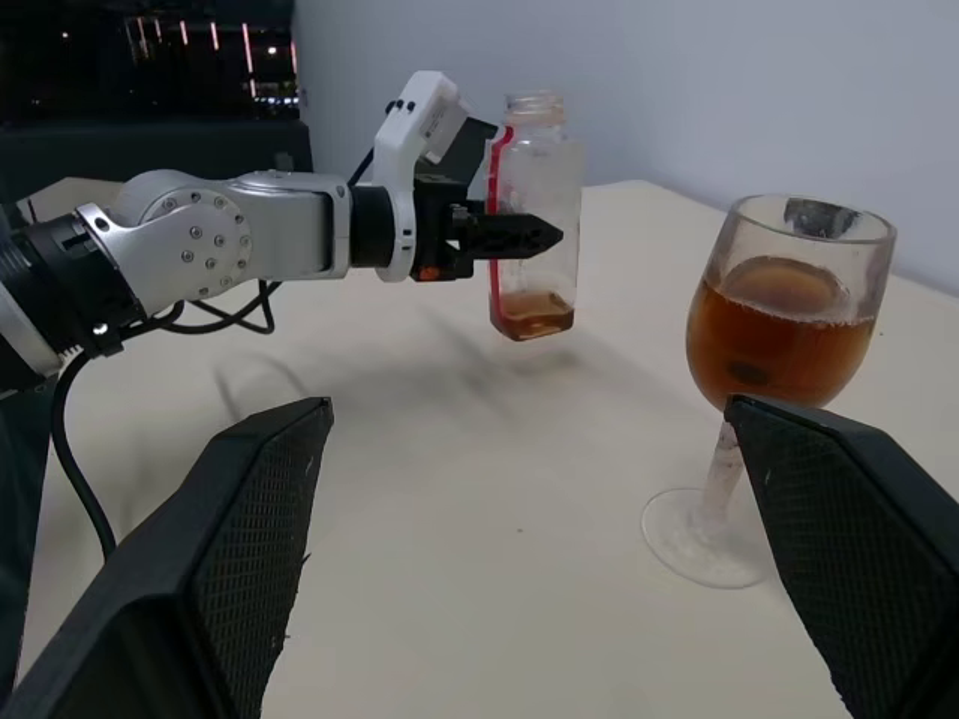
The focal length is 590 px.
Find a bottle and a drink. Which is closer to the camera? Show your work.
Bottle: at (534, 176), depth ~ 35.4 cm
Drink: at (781, 333), depth ~ 20.4 cm
Depths: 20.4 < 35.4
Closer: drink
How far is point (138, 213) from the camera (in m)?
0.258
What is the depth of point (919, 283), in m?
0.590
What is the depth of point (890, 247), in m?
0.194
